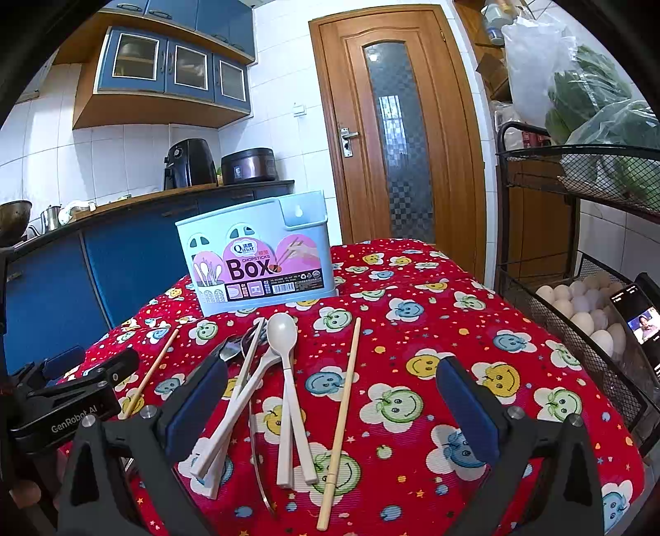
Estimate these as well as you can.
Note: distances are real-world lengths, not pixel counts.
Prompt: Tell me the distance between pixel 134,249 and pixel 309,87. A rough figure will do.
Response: approx. 134 centimetres

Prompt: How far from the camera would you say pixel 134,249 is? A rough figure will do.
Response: approx. 56 centimetres

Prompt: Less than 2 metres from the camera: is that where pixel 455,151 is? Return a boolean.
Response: true

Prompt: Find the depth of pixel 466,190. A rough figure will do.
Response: approx. 118 centimetres

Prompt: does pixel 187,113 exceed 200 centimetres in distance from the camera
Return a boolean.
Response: false

